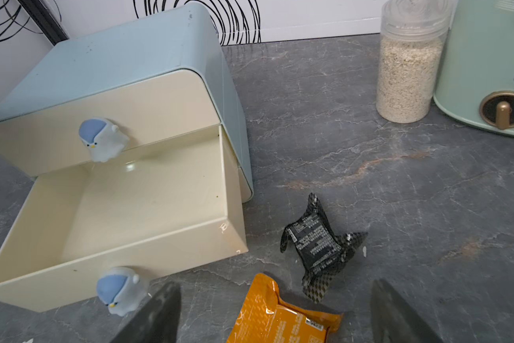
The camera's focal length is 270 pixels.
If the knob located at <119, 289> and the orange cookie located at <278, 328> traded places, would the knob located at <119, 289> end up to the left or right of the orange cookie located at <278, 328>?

Right

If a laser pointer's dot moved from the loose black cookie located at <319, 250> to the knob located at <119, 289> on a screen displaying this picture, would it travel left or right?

Left

